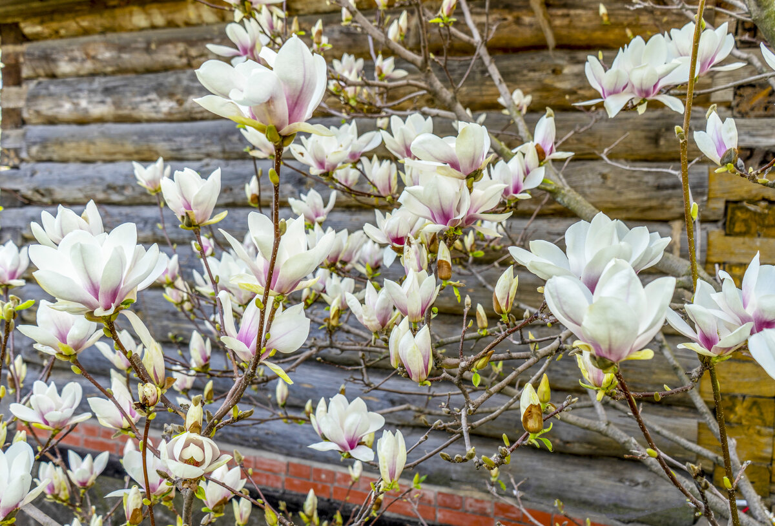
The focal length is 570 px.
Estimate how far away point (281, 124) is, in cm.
51.8
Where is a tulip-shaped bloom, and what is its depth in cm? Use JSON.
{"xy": [592, 251], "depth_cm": 54.6}
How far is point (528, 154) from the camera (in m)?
0.82
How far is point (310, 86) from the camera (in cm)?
52.2
